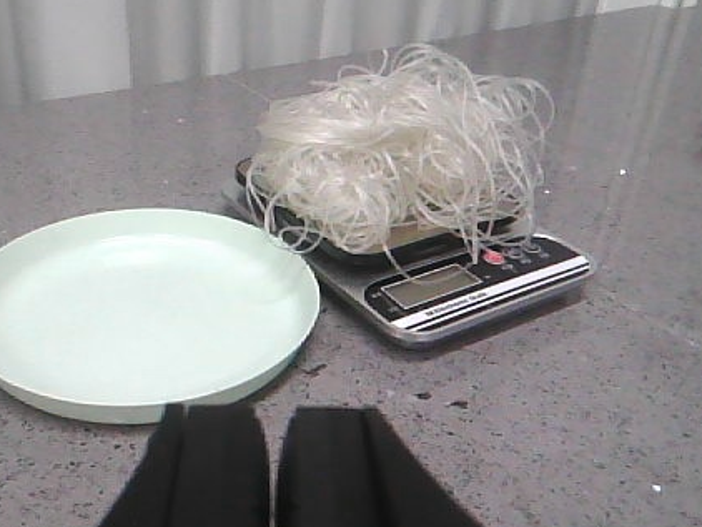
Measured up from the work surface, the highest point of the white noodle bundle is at 11.0 cm.
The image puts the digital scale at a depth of 42.9 cm.
